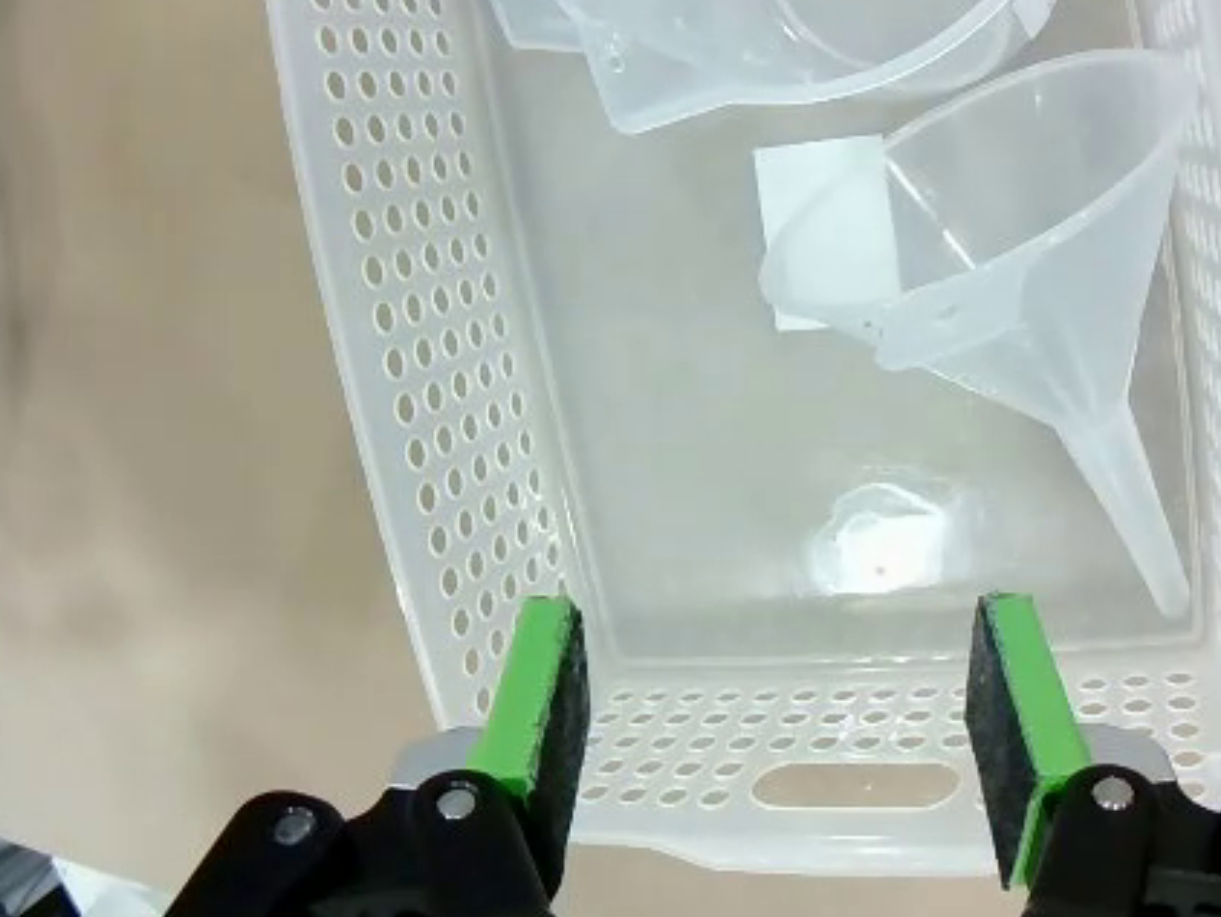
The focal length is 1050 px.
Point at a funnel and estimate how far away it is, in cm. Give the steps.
Location: (1037, 282)
Edge pixels: (780, 326), (1142, 331)
Size in pixels = √((1142 - 780)² + (331 - 326)²) = 362 px
Real size ≈ 10.0 cm
Distance from the camera = focal length × real size / size in pixels = 1050 × 10.0 / 362 = 29.0 cm
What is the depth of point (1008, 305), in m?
0.28
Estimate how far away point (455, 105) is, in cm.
29.4
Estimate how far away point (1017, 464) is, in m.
0.29
